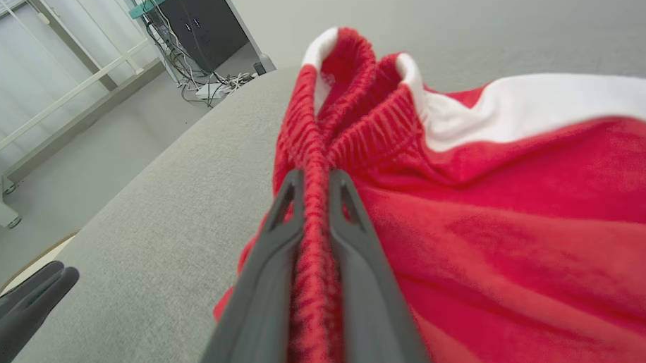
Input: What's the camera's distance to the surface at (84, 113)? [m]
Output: 2.08 metres
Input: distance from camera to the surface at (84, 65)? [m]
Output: 2.13 metres
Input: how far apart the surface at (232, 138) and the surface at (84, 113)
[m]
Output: 2.20 metres
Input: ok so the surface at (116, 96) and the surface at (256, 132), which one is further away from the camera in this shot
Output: The surface at (116, 96)
